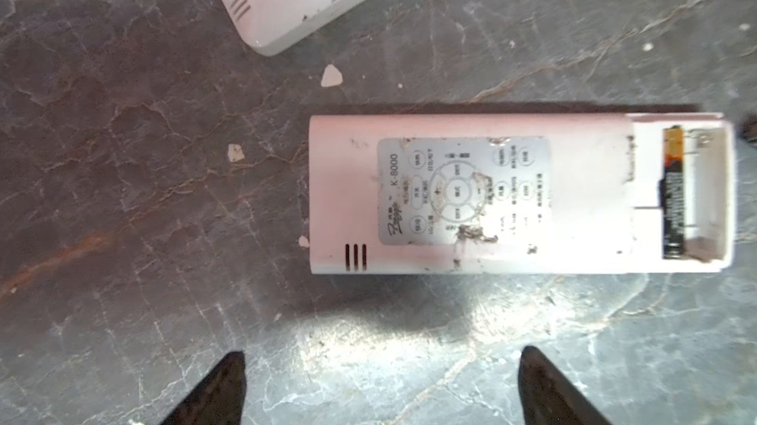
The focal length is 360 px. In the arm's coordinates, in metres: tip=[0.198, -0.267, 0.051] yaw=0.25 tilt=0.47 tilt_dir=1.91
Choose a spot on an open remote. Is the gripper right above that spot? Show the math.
Open remote: at (471, 192)
Going straight down, the gripper lands at: (384, 301)
Offset right in the picture ≈ 0.032 m
Offset up in the picture ≈ 0.043 m
Picture right, in the arm's axes = (cos(yaw), sin(yaw)) = (cos(0.25), sin(0.25)) = (0.969, 0.247)
Picture up, in the arm's axes = (-sin(yaw), cos(yaw)) = (-0.247, 0.969)
Move = offset right × picture right + offset up × picture up = 0.032 × (0.969, 0.247) + 0.043 × (-0.247, 0.969) = (0.020, 0.050) m
New position = tip + move = (0.198, -0.267) + (0.020, 0.050) = (0.218, -0.217) m
Length of the move = √(0.020² + 0.050²) = 0.054 m
Lined up (within 0.02 m)? 0.054 ≥ 0.02, so no
